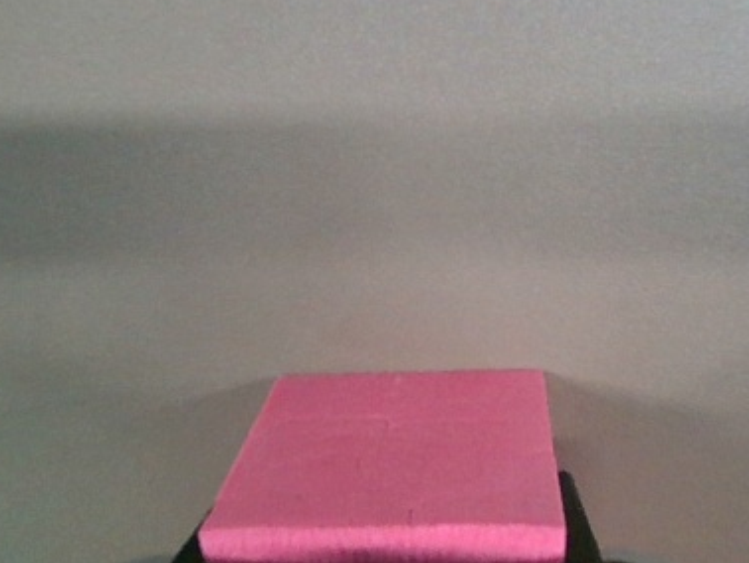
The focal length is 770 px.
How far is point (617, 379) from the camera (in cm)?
17.5
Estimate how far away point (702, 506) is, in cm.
18.3
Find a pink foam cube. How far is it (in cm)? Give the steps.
Position in the image: (383, 534)
Opposite edges: (201, 537), (563, 531)
Size in pixels = sqrt((563 - 201)**2 + (537 - 531)**2) = 362 px
Real size ~ 5.5 cm
Depth = focal length * real size / size in pixels = 770 * 5.5 / 362 = 11.7 cm
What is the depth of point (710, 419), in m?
0.18
